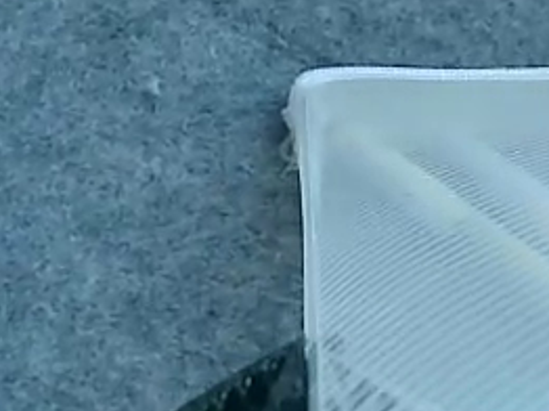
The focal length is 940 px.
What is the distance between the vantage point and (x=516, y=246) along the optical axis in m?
0.233

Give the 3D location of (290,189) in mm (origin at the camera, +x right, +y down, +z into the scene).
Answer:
(4, -4, 264)

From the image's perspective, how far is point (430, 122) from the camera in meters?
0.260

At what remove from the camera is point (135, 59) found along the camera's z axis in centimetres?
27.4

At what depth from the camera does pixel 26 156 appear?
10.61 inches

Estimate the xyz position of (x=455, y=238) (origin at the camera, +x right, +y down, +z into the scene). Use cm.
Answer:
(4.5, 0.8, 23.4)

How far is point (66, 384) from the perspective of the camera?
10.05 inches

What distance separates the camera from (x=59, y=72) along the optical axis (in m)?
0.274

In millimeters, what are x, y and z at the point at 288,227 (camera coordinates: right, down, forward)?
(4, 6, 262)

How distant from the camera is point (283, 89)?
0.271m

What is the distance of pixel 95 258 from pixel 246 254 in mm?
41

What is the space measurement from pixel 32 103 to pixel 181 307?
72 mm

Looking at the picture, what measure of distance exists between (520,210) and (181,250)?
0.092 m

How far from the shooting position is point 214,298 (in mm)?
259

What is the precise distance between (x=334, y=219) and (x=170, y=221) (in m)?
0.049

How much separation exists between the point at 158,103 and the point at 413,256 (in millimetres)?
89

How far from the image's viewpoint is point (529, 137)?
258 millimetres

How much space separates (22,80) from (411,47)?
0.111 metres
